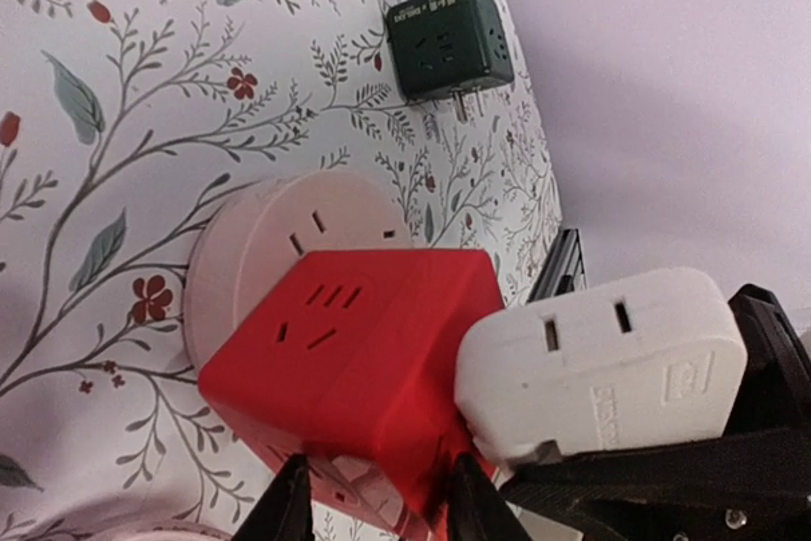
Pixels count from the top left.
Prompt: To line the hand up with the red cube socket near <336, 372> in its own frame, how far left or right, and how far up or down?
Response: Shift 1 cm left and 2 cm up.

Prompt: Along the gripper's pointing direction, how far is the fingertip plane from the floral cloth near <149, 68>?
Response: About 8 cm, forward only.

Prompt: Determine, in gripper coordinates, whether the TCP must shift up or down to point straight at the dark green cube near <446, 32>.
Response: Move up.

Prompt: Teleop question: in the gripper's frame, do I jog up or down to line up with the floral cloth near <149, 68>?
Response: It's up.

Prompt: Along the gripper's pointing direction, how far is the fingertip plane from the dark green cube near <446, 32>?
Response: About 20 cm, forward only.

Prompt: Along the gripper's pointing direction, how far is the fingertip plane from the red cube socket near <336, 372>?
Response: About 1 cm, forward only.

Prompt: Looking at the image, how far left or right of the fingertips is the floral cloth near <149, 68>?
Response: My estimate is 8 cm left.

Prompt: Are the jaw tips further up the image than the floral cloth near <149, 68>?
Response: No.

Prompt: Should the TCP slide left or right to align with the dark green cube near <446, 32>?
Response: Right, that's it.

